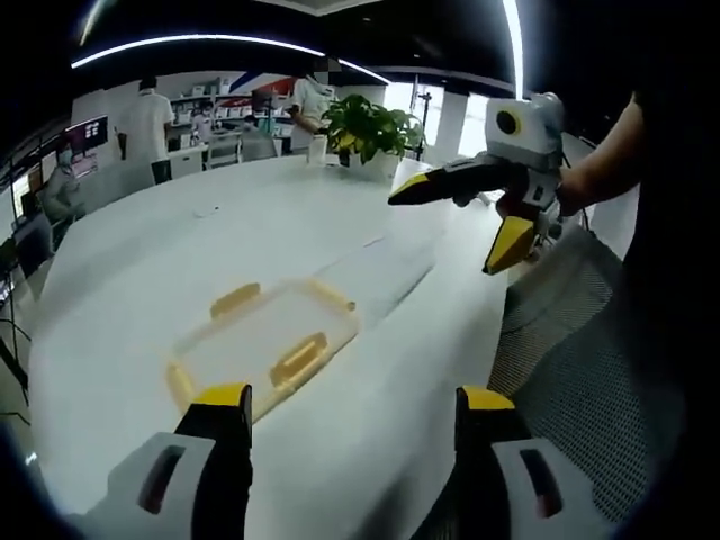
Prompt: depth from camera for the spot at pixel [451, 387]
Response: roughly 19 centimeters

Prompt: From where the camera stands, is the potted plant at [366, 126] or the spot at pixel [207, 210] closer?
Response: the spot at pixel [207, 210]

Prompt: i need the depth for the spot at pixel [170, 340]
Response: roughly 18 centimeters

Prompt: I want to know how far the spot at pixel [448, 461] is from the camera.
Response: roughly 13 centimeters

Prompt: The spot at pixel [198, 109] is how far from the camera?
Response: roughly 366 centimeters

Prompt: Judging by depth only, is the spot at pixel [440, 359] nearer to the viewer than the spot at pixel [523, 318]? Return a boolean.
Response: true

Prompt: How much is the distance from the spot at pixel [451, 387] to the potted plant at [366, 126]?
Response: roughly 80 centimeters

